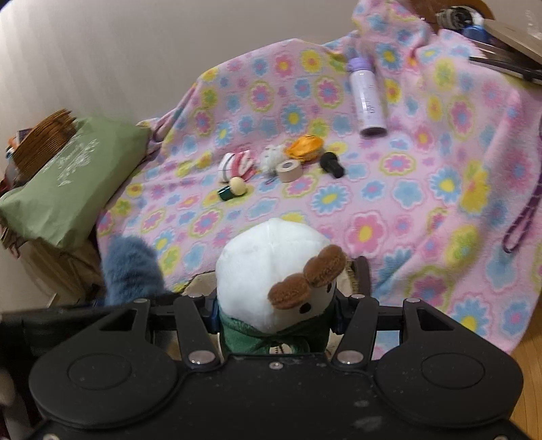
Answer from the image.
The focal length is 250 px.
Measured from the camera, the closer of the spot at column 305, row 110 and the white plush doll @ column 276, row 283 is the white plush doll @ column 276, row 283.
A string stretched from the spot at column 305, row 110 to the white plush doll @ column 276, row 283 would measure 56.0 centimetres.
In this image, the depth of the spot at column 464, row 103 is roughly 24.8 centimetres.
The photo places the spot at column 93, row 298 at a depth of 139.4 centimetres.
